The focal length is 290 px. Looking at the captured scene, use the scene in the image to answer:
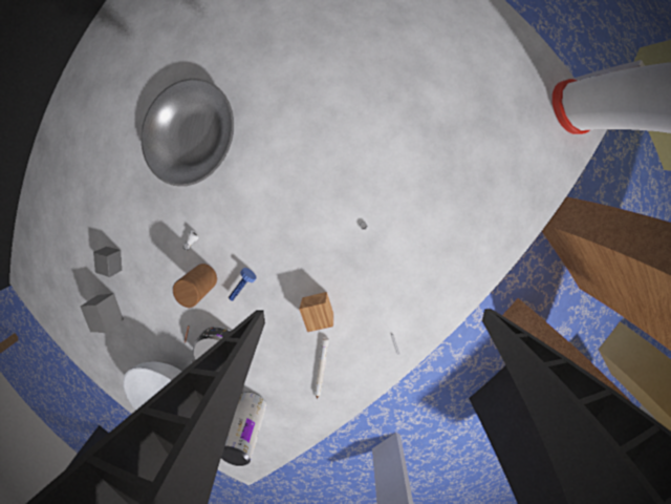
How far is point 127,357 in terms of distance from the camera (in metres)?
0.46

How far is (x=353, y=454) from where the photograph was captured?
70.62 inches

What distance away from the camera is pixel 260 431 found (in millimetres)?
498

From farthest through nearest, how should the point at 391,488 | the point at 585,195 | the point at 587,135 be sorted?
1. the point at 391,488
2. the point at 585,195
3. the point at 587,135

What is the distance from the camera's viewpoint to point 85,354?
0.47 metres

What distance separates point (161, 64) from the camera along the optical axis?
1.048 ft

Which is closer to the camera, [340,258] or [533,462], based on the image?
[340,258]

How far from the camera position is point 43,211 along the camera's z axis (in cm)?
38.1

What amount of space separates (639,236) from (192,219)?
1331 millimetres

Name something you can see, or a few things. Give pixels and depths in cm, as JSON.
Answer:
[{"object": "pen", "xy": [321, 365], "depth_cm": 43.4}, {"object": "bowl", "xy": [187, 131], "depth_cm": 34.6}, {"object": "block", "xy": [317, 312], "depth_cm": 37.8}, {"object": "cylinder", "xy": [194, 285], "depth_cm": 34.2}, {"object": "bolt", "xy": [242, 282], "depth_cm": 39.2}, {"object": "can", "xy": [244, 429], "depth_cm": 38.0}]

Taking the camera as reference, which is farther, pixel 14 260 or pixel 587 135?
pixel 14 260

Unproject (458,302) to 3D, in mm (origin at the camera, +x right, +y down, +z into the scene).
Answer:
(186, 77, 412)

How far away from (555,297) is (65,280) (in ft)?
7.09

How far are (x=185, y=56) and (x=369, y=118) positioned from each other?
28.4 cm

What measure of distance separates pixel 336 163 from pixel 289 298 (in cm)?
19.8

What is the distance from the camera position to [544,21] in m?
0.98

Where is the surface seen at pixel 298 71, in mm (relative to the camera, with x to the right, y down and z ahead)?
(-48, -232, 329)

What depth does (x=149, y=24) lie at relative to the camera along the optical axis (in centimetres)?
29.7
